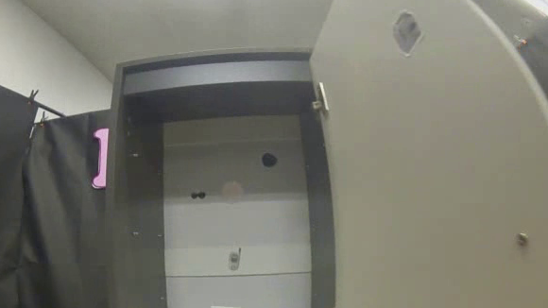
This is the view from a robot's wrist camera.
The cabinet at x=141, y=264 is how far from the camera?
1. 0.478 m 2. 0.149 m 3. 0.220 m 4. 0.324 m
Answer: 1.
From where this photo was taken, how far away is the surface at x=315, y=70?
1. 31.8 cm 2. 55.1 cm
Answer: 2.
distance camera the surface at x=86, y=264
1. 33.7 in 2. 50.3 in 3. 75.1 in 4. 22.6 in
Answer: 1.
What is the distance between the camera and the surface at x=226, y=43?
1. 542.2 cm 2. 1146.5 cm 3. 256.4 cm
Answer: 3.
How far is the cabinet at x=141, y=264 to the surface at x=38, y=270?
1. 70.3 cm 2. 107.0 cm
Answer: 1.
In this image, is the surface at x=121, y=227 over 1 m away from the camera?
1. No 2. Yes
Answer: 1.
